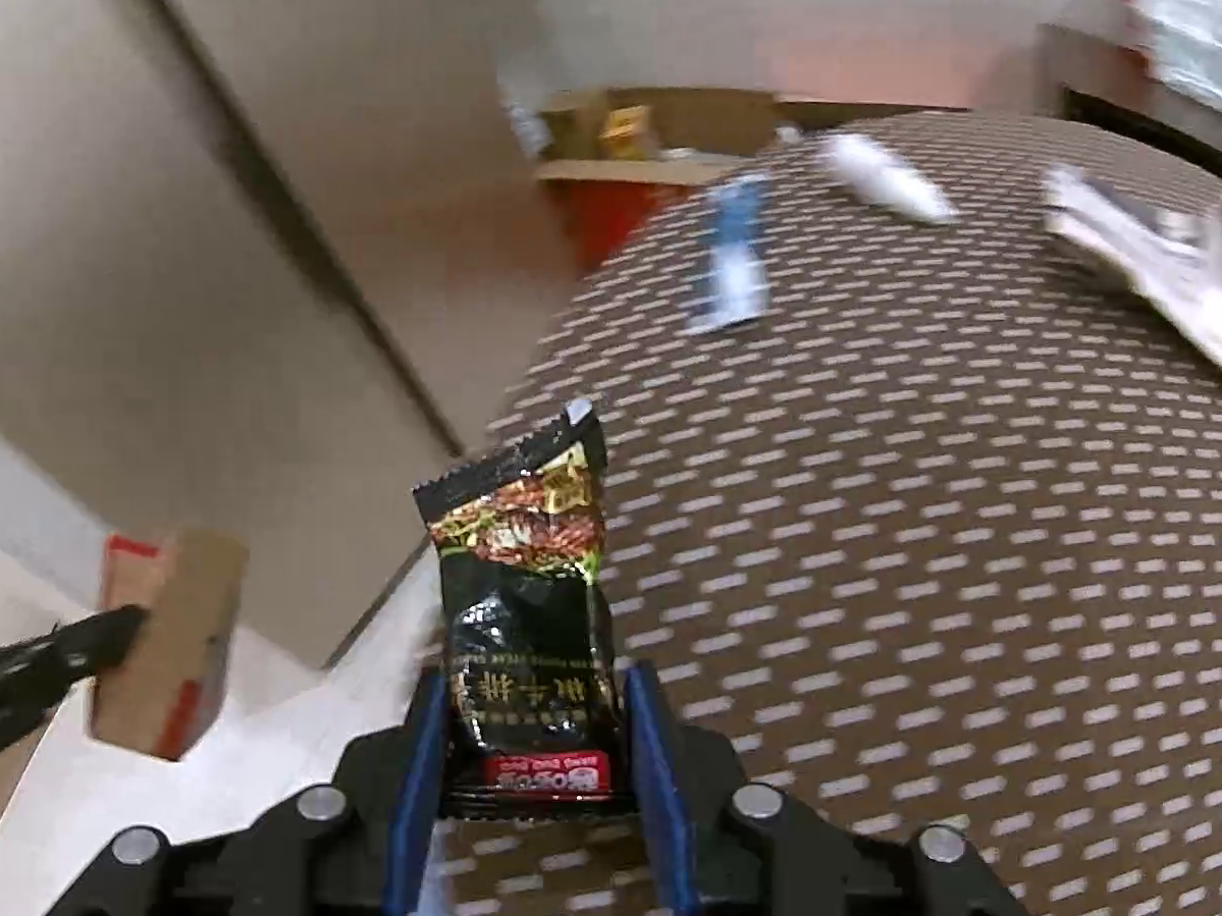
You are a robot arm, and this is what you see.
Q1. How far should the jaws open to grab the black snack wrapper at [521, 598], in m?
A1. 0.032 meters

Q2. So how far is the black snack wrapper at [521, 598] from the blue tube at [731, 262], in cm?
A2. 15.8 centimeters

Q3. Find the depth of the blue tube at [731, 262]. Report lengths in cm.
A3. 20.5 centimeters

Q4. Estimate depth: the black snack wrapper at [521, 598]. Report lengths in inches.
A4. 4.7 inches

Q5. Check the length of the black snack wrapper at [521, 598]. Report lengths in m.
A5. 0.076 meters

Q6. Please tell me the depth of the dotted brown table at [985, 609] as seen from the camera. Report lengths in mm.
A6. 124 millimeters

